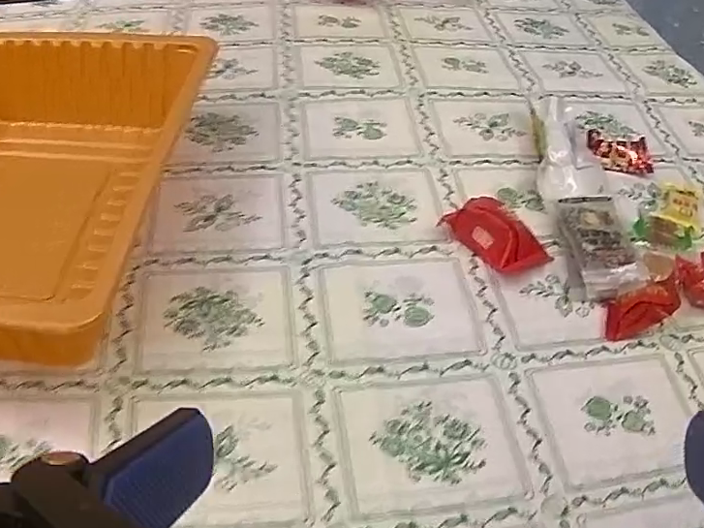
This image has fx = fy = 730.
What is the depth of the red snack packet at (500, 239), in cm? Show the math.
Physical size ≈ 5.4 cm
Opposite edges: (463, 206), (531, 267)
Size in the image = √((531 - 463)² + (267 - 206)²) = 91 px
Distance from the camera = focal length × physical size / size in the image = 730 × 5.4 / 91 = 43.3 cm
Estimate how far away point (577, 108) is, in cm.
58.8
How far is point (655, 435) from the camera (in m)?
0.353
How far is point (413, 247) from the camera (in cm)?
43.3
